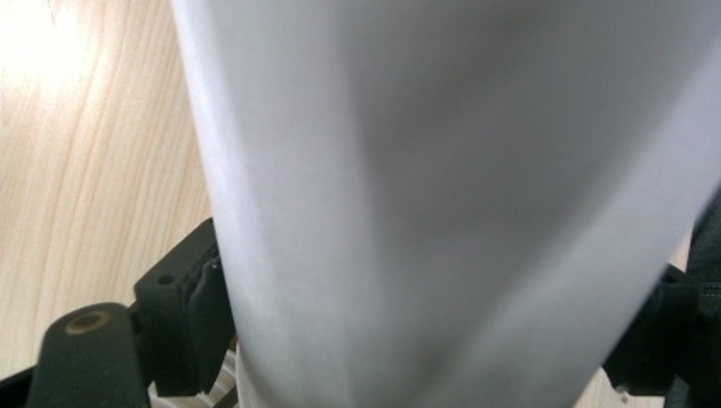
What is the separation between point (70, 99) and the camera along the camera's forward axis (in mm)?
237

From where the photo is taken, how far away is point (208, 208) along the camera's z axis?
22.5cm

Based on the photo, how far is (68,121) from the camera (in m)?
0.24

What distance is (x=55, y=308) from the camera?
230 mm

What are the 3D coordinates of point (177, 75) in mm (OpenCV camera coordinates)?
(-115, -81, 232)

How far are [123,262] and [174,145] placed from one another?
0.261ft

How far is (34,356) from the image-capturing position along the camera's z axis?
9.09 inches

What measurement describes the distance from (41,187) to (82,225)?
3.8 centimetres

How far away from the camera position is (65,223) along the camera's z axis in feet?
0.76

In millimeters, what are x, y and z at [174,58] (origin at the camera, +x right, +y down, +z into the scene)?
(-118, -92, 233)

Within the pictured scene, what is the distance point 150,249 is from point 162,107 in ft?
0.29

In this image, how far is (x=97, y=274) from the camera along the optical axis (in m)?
0.23

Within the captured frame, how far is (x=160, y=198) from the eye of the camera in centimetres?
22.7

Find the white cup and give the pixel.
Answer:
(441,204)

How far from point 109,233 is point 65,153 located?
0.200 ft
